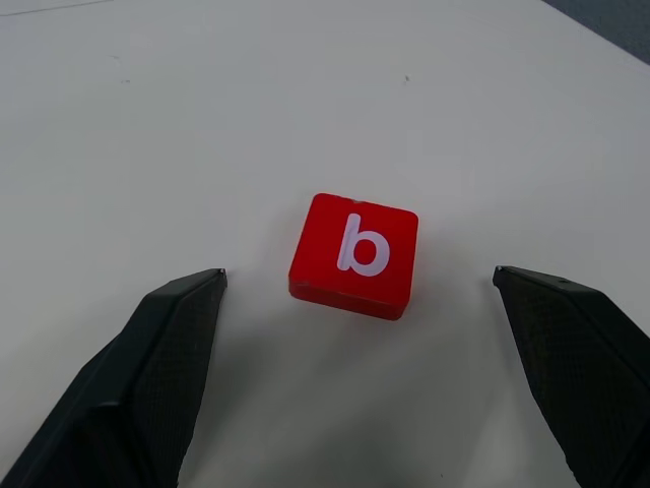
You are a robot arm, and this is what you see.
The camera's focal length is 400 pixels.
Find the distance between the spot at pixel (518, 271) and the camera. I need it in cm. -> Approx. 9.5 cm.
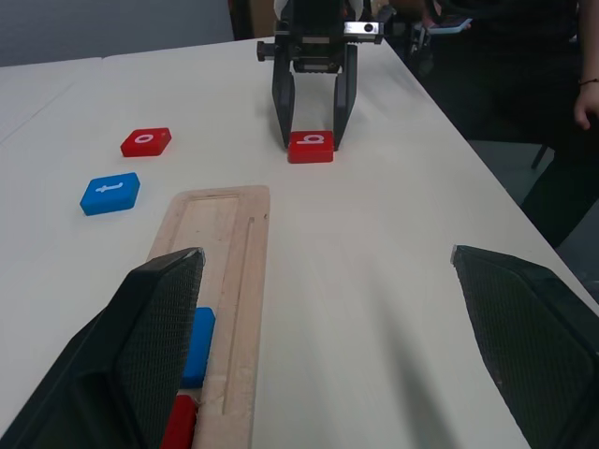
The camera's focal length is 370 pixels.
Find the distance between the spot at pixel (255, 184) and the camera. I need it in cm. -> Approx. 23.4 cm.
